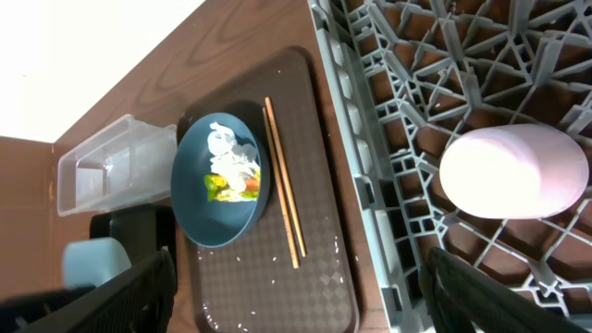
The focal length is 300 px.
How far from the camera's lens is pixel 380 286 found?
0.247m

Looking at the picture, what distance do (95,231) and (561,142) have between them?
0.810 meters

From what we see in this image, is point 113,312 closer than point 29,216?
Yes

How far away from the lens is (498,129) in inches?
7.38

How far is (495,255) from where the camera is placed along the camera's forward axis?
0.281 meters

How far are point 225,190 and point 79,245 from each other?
0.199 m

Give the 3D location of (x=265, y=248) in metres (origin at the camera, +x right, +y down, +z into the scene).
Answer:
(-0.041, 0.122, 0.438)

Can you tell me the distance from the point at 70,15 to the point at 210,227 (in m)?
0.481

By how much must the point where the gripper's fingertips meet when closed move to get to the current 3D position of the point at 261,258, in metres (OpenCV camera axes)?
(-0.046, 0.102, 0.345)

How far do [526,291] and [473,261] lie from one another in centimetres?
4.6

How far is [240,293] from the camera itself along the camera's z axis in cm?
45.6

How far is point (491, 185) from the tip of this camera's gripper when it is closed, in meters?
0.148

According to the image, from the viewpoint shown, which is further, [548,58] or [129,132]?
[129,132]

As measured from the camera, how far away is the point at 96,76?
0.728 m

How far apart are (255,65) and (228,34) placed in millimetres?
113

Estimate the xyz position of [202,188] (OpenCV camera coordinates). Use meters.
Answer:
(-0.155, 0.040, 0.512)

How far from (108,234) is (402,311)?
27.12 inches

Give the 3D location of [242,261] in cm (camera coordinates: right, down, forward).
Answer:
(-7.7, 14.8, 45.9)

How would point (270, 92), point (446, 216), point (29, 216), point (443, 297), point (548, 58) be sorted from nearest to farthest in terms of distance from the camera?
point (443, 297) < point (548, 58) < point (446, 216) < point (270, 92) < point (29, 216)

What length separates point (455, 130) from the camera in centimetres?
29.9

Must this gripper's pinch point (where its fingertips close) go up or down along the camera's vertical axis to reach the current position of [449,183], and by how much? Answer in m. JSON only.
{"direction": "up", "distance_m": 0.022}

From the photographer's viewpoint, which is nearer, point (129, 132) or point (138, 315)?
point (138, 315)

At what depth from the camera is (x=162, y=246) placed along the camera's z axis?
0.535 meters

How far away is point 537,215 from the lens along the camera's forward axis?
7.83 inches

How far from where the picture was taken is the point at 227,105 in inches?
20.28

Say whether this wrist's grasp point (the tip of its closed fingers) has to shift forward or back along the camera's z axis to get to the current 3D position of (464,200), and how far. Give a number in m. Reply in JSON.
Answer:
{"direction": "forward", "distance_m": 0.098}

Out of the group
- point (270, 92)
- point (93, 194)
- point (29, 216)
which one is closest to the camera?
point (270, 92)
